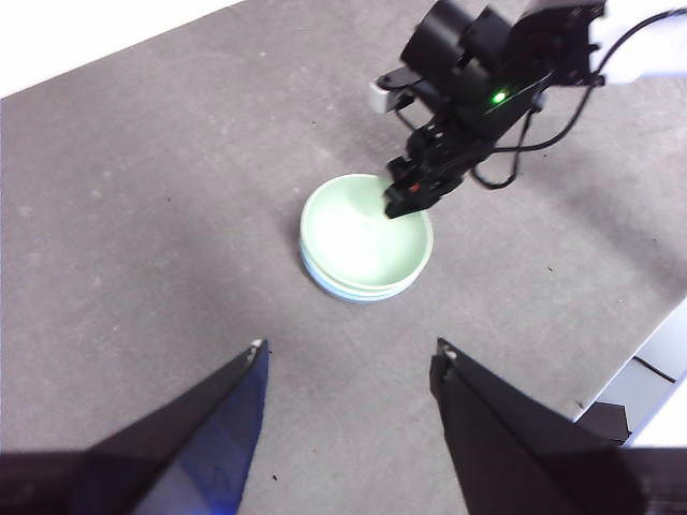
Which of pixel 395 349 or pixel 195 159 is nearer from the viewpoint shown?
pixel 395 349

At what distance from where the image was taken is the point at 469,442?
0.10m

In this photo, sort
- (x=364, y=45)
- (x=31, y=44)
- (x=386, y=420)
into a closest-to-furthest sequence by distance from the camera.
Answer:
(x=386, y=420)
(x=31, y=44)
(x=364, y=45)

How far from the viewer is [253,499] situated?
1.463ft

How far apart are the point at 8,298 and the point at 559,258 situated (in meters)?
0.64

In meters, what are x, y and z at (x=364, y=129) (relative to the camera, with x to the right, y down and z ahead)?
(0.018, -0.185, 0.698)

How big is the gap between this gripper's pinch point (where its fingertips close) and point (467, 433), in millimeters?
38

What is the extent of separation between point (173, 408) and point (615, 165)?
2.456 ft

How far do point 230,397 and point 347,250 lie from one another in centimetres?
47.0

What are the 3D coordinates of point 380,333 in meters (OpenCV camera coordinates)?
(0.032, 0.083, 0.538)

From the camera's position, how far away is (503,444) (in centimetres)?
8.8

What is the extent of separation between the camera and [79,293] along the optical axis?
1.764 feet

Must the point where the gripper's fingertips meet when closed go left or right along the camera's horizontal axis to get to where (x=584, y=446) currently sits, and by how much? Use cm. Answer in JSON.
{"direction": "right", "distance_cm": 3.6}

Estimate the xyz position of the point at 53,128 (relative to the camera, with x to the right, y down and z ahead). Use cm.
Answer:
(-39.8, -17.4, 65.3)

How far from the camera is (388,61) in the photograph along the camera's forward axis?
30.64 inches

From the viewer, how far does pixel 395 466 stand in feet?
1.54

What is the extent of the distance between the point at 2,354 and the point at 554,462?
57.7 cm

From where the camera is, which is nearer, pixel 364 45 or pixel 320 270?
pixel 320 270

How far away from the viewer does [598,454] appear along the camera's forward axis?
0.204ft

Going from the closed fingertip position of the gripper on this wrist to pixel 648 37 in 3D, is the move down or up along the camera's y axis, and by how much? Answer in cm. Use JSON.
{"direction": "up", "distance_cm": 18.1}

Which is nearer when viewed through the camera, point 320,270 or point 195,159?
point 320,270

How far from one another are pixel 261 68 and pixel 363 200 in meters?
0.31

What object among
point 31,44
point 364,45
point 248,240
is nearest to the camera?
point 248,240

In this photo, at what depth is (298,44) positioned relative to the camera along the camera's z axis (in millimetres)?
783

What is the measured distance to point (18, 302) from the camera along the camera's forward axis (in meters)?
0.53

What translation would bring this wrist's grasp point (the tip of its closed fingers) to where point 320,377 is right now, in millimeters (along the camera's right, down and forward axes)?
(-32, 97, 375)

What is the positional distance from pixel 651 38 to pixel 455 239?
311mm
